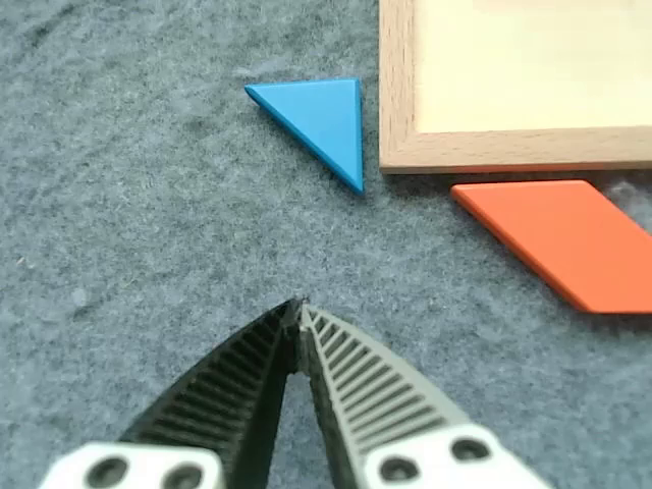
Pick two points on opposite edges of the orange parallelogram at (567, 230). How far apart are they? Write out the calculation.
Real size ≈ 2.6 cm
Opposite edges: (534, 271), (599, 192)
Size in pixels = √((599 - 534)² + (271 - 192)²) = 102 px
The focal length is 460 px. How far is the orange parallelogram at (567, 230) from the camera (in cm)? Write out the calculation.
Distance from the camera = focal length · real size / size in pixels = 460 · 2.6 / 102 = 11.7 cm
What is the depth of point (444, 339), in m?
0.13
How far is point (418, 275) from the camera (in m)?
0.13
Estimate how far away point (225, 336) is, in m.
0.14
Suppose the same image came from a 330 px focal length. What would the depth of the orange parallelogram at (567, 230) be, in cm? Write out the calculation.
Distance from the camera = focal length · real size / size in pixels = 330 · 2.6 / 102 = 8.4 cm
